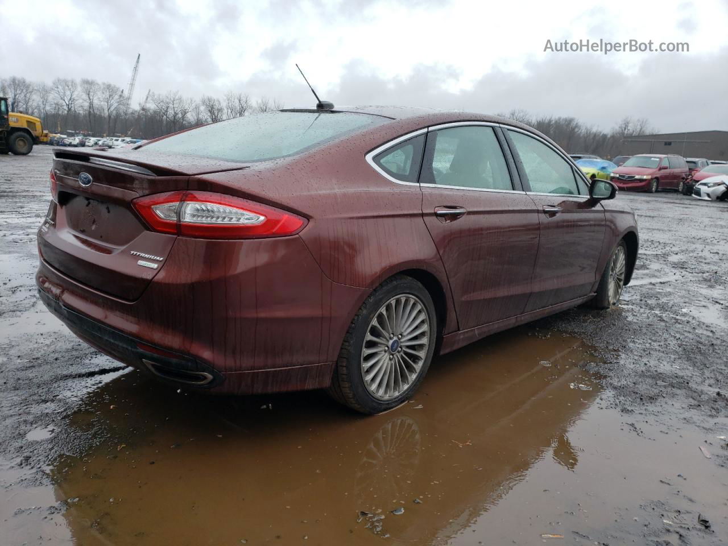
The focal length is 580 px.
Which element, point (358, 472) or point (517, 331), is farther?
point (517, 331)

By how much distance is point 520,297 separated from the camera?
3.94 metres

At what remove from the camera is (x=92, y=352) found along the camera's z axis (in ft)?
12.1

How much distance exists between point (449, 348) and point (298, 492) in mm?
1402

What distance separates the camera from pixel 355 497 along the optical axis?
2.36 meters

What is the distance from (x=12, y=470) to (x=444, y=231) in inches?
90.2

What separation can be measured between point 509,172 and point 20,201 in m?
10.4

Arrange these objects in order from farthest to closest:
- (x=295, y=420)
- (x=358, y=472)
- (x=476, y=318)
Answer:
(x=476, y=318) > (x=295, y=420) > (x=358, y=472)

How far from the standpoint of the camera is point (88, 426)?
2.78 m

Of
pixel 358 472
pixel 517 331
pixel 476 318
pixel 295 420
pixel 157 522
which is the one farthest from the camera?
pixel 517 331

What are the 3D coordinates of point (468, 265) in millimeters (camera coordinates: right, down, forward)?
(609, -41, 3381)

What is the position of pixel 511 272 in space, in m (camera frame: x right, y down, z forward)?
(0.95, -0.01, 3.77)

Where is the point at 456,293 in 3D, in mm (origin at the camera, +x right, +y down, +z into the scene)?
(528, 115, 3326)

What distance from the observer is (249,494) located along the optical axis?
2.34 meters

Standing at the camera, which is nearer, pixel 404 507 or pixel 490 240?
pixel 404 507

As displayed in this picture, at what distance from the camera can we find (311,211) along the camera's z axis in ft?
8.24

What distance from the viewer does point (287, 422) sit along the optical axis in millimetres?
2971

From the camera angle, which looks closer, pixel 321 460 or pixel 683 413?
pixel 321 460

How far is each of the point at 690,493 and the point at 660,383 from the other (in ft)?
4.38

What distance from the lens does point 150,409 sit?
9.79 feet

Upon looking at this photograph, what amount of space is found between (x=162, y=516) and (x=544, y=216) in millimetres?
3022

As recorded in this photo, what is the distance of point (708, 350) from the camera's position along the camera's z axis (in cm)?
441

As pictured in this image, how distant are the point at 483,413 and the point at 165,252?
6.23ft
